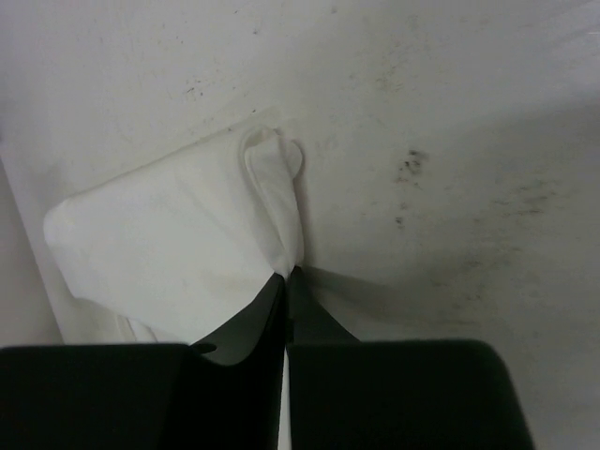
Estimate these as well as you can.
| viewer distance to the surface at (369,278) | 0.126 metres. |
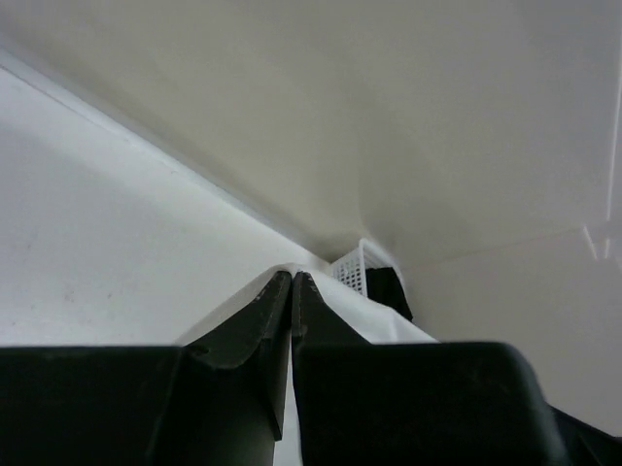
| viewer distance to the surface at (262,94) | 0.455 metres. |
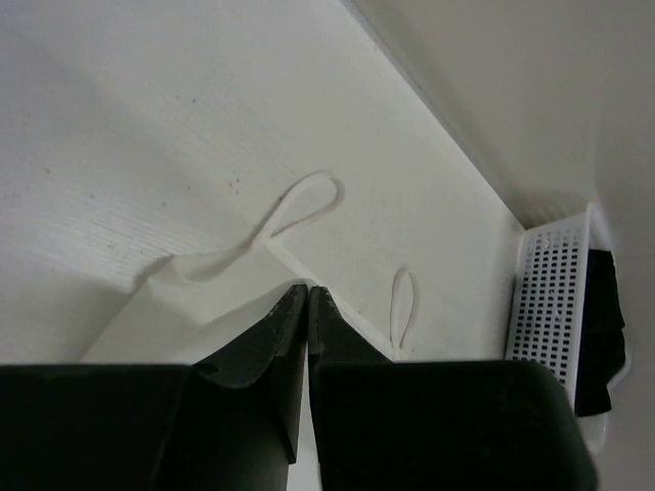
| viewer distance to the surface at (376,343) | 0.388 metres. |
